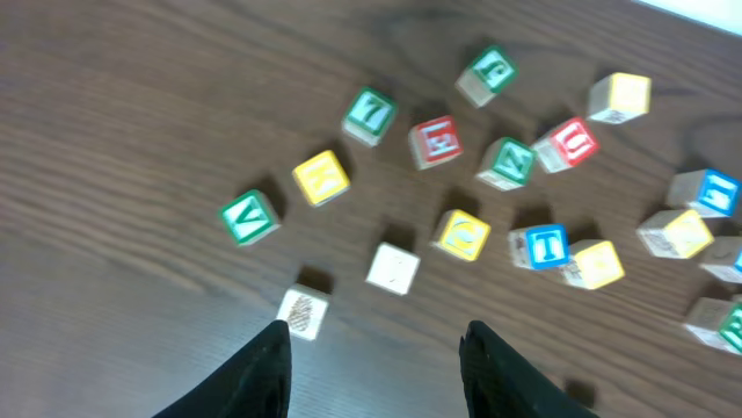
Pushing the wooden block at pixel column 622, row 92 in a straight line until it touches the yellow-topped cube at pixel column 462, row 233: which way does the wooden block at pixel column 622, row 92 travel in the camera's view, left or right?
left
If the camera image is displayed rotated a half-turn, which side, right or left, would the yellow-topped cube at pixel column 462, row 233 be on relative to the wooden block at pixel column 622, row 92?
right
